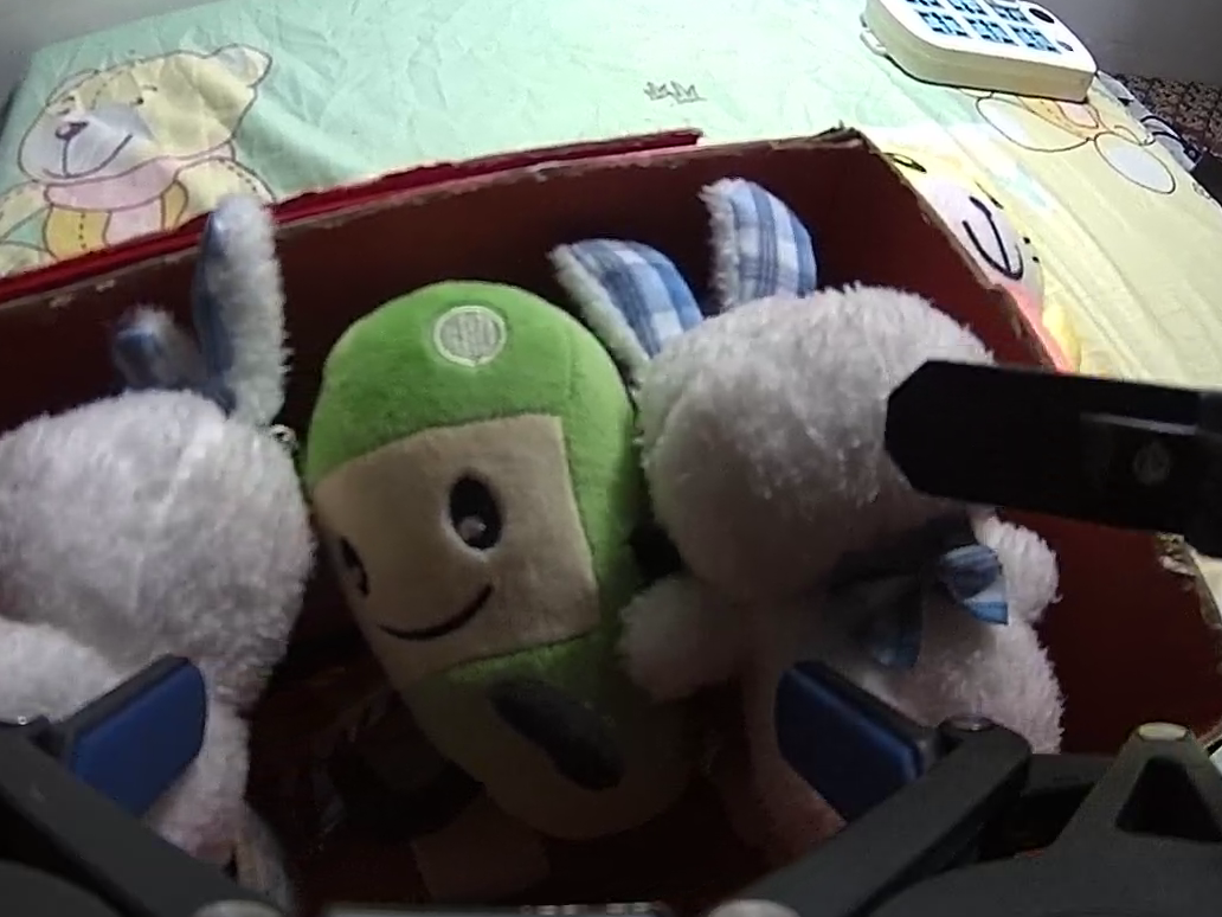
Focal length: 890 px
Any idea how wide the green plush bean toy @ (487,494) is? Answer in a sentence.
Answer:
The green plush bean toy @ (487,494) is approximately 0.06 m in width.
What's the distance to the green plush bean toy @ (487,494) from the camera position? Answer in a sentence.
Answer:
The estimated depth of the green plush bean toy @ (487,494) from the camera is 0.17 m.
